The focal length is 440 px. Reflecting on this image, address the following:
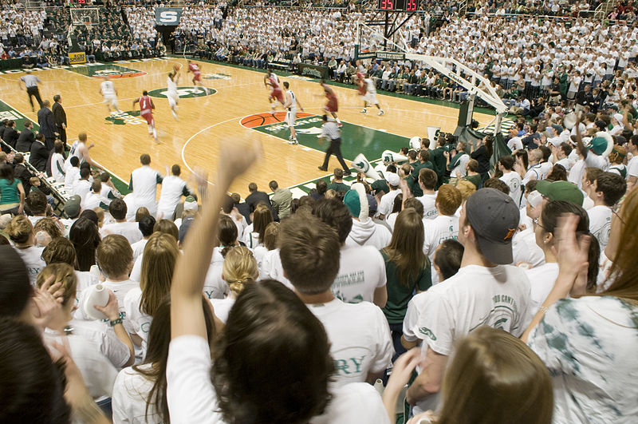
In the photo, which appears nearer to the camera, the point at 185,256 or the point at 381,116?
the point at 185,256

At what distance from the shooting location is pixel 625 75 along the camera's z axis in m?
15.7

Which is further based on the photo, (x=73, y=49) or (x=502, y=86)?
(x=73, y=49)

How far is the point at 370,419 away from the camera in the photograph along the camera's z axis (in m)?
1.31

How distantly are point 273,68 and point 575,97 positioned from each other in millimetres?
15707

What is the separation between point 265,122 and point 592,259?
13297mm

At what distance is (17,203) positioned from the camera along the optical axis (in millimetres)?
6914

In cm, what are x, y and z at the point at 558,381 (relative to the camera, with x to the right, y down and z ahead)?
(84, 59, 155)

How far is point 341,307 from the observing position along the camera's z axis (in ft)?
6.83

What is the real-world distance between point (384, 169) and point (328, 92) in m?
2.98

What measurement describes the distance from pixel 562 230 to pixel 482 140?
7257 millimetres

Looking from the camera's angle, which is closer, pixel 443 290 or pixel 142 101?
pixel 443 290

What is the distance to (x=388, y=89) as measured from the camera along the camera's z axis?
20.5 meters

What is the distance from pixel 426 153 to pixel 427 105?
10911 mm

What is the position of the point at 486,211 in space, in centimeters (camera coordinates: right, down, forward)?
(82, 0, 218)

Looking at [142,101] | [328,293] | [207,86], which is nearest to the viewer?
[328,293]

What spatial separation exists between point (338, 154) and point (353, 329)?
8.66m

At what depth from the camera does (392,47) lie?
22078 mm

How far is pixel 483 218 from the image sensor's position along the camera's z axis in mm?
2176

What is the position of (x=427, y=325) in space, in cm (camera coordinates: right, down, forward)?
(52, 54, 212)

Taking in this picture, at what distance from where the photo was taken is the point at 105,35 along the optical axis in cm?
2917

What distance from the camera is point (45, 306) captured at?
193 cm

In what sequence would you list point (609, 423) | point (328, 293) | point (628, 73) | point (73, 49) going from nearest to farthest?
point (609, 423), point (328, 293), point (628, 73), point (73, 49)
